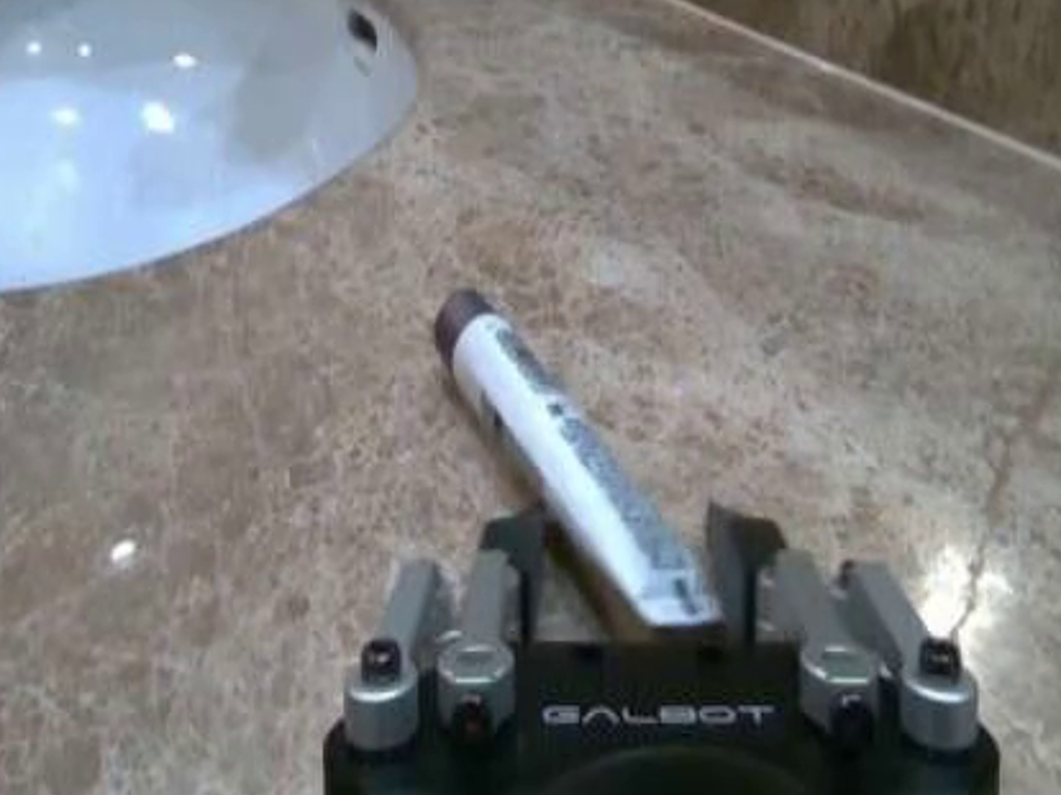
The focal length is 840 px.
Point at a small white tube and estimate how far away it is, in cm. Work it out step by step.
Position in the image: (611, 519)
Opposite edges: (443, 306), (695, 627)
Size in pixels = sqrt((695 - 443)^2 + (627 - 306)^2) = 408 px
Actual size: about 11.1 cm
Depth = focal length * actual size / size in pixels = 840 * 11.1 / 408 = 22.9 cm
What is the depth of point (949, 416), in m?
0.26
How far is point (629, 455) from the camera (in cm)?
25.3
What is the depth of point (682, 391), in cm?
27.2
